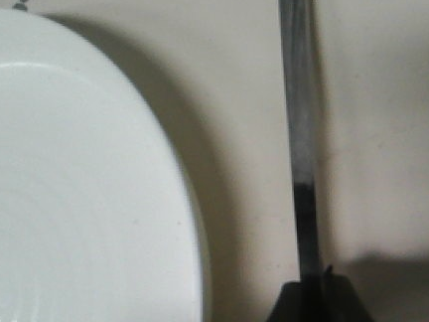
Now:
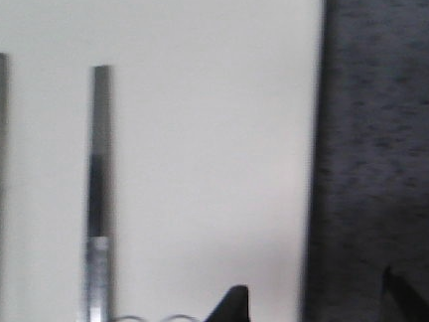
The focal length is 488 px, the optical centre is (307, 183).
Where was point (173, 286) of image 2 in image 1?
out of view
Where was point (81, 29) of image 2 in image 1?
out of view
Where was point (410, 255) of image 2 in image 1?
out of view
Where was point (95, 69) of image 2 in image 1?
out of view
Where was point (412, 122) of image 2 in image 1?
out of view
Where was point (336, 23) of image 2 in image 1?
out of view
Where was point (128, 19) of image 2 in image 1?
out of view
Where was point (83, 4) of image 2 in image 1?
out of view
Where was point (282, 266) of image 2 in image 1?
out of view
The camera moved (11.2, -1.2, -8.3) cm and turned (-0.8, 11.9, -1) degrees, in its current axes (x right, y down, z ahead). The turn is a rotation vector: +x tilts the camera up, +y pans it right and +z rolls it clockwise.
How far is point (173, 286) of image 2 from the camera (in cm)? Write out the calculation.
In image 1: out of view, so can't triangulate
Depth ≈ 20.7 cm
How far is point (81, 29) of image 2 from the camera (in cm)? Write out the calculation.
In image 1: out of view, so can't triangulate
Depth ≈ 22.2 cm
